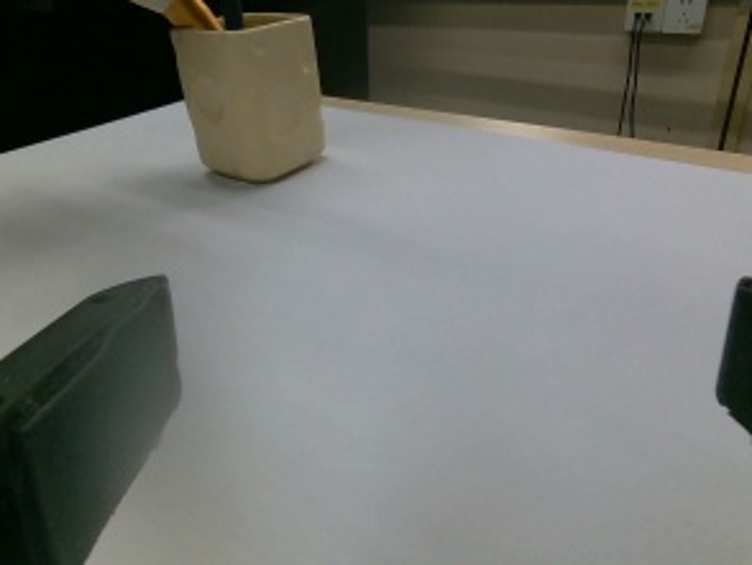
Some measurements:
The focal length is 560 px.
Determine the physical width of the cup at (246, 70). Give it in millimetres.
around 97 millimetres
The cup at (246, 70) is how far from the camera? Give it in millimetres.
around 368 millimetres
